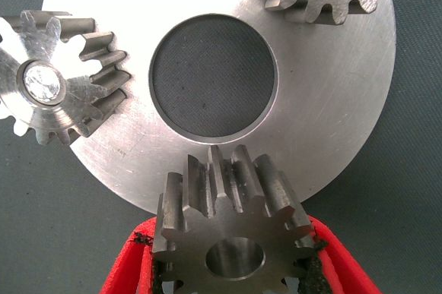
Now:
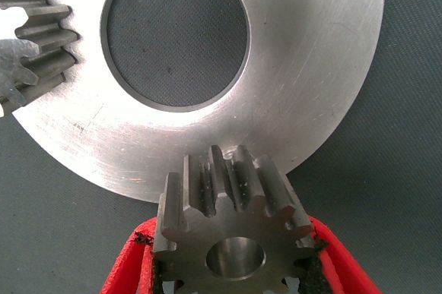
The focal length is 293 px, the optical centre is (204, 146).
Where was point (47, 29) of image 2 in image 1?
[108, 72]
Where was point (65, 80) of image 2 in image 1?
[114, 112]
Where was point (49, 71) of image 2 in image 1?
[109, 107]
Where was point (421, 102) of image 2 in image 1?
[428, 141]
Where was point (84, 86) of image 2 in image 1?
[130, 117]
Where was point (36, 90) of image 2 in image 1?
[96, 123]
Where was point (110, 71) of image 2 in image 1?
[153, 105]
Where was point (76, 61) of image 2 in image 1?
[126, 97]
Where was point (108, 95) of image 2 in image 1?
[150, 126]
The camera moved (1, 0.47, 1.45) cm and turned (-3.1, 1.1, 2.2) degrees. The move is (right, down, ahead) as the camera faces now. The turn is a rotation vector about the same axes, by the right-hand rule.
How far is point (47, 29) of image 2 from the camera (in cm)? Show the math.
Match in image 1: (108, 72)
Lens distortion: small
Without the rotation = (108, 72) rotated by (3.1, -1.1, -2.2) degrees = (97, 58)
Disparity in x = 97 − 47 = 50 px
Pixels from centre = 97 − 204 = -107 px
Depth = (focal length × move right − pixels from centre × move ahead) ÷ disparity = (293 × 1 − (-107) × 1.45) ÷ 50 = (293 − (-155.15)) ÷ 50 = 448.15 ÷ 50 = 9.0 cm
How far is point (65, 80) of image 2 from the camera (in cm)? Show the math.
Match in image 1: (114, 112)
Lens distortion: small
Without the rotation = (114, 112) rotated by (3.1, -1.1, -2.2) degrees = (106, 99)
Disparity in x = 106 − 65 = 41 px
Pixels from centre = 106 − 204 = -98 px
Depth = (focal length × move right − pixels from centre × move ahead) ÷ disparity = (293 × 1 − (-98) × 1.45) ÷ 41 = (293 − (-142.1)) ÷ 41 = 435.1 ÷ 41 = 10.6 cm
